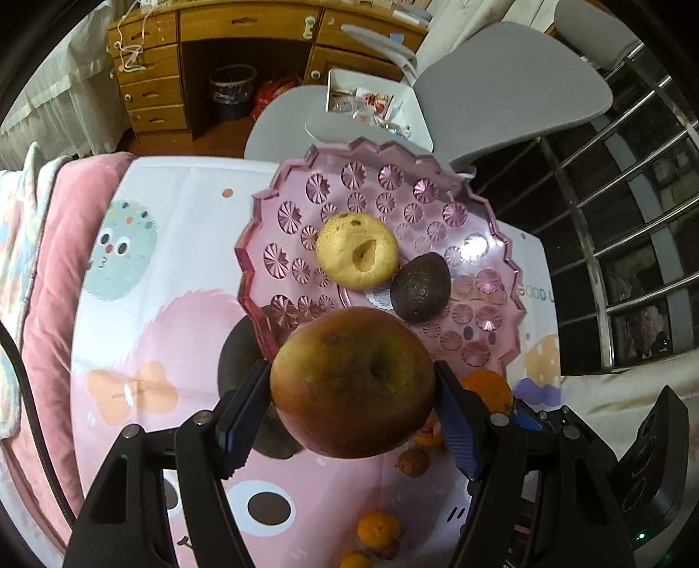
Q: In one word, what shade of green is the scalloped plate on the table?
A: Pink
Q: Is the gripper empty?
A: No, it's holding a large round fruit.
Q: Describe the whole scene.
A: A black gripper holds a large, round, brownish-orange fruit above a table with a cartoon-patterned cover. Beneath it are a scalloped plate holding a yellow fruit and a dark one, with small orange fruits nearby. A grey chair and a wooden desk with drawers stand in the background.
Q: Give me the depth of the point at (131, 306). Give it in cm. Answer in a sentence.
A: The point at (131, 306) appears at a camera distance of 20.1 cm.
